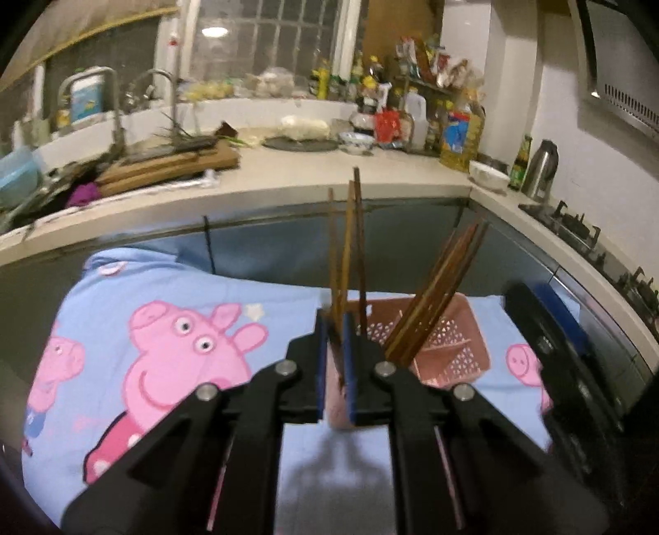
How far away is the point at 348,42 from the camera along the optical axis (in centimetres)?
78.3

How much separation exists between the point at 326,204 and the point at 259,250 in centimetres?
17.3

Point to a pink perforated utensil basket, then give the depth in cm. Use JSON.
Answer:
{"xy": [453, 346], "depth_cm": 23.7}

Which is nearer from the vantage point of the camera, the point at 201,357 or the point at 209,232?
the point at 201,357

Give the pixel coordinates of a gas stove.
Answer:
(577,231)

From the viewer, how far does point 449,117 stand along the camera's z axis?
2.471ft

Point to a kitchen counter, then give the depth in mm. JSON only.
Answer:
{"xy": [288, 181], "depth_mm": 482}

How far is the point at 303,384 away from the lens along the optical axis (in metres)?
0.078

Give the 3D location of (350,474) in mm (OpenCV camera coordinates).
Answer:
(17, 220, 192)

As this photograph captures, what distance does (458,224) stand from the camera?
0.786m

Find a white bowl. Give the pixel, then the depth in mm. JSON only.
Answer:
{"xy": [488, 177], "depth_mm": 655}

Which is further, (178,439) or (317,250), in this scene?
(317,250)

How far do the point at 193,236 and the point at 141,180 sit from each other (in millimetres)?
182

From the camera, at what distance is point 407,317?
0.235m

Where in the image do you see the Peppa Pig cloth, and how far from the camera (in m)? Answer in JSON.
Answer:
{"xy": [165, 329], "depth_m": 0.285}

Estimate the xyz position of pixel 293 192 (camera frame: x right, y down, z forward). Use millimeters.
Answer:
(-77, -130, 471)

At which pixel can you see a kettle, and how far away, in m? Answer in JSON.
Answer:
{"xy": [540, 169], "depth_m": 0.723}

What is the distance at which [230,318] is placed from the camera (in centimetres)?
32.6

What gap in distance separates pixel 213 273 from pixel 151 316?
0.721 ft

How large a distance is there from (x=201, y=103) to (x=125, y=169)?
16.64 inches

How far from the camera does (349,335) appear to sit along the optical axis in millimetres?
103

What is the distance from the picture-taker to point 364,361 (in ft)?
0.293

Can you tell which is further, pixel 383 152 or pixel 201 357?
pixel 383 152
